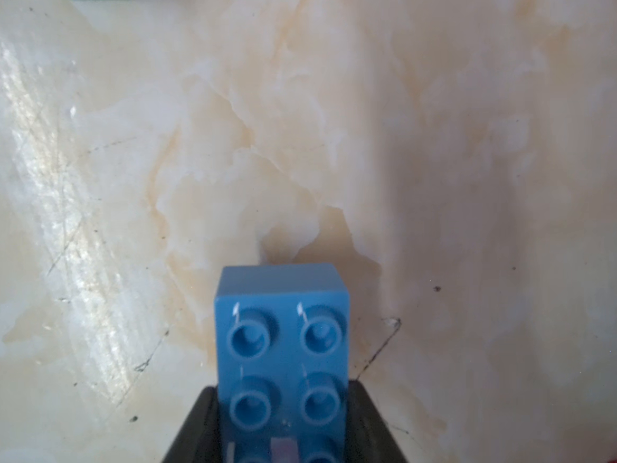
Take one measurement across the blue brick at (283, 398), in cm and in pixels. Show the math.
True size ≈ 3.0 cm
Edges: (218, 398), (345, 398)
Size in pixels = 345 − 218 = 127 px
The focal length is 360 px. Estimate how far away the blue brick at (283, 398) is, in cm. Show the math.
Depth = focal length × true size ÷ size in pixels = 360 × 3.0 ÷ 127 = 8.5 cm
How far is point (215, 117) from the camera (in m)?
0.11
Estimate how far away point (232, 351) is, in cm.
7.9
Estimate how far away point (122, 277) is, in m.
0.12
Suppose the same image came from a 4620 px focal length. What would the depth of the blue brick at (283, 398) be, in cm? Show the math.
Depth = focal length × true size ÷ size in pixels = 4620 × 3.0 ÷ 127 = 109.1 cm
